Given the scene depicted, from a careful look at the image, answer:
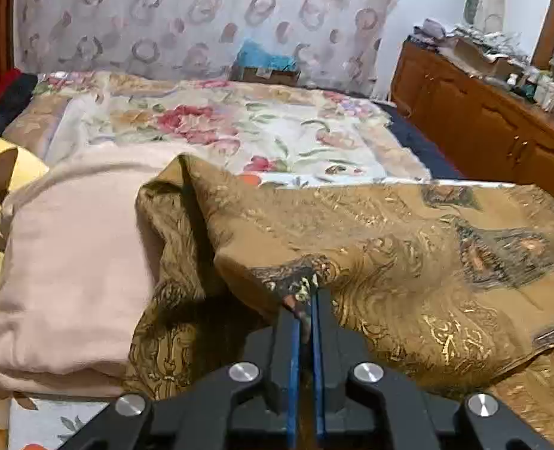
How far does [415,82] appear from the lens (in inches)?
80.07

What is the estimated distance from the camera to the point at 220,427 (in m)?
0.064

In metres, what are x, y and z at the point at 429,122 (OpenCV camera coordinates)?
(0.886, -0.594, 1.961)

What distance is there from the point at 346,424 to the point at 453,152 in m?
1.989

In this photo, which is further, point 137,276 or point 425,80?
point 425,80

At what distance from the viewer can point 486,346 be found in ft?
0.719

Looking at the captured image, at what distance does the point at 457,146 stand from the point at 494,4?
37.41 inches

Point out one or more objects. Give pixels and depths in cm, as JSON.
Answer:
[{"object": "bed", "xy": [251, 125], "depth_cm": 113.7}]

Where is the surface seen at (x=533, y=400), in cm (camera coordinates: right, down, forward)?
(19.2, 13.9, 20.7)

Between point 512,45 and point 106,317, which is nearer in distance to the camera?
point 106,317

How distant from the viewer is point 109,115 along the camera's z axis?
1008 millimetres

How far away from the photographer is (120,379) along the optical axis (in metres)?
0.189

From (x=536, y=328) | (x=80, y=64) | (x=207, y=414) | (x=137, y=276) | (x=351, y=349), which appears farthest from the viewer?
(x=80, y=64)

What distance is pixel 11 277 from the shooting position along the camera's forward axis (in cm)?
21.3

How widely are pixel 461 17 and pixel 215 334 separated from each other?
263.8 cm

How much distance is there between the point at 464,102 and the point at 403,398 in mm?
1954

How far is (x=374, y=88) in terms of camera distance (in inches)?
88.73

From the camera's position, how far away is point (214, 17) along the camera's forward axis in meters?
1.744
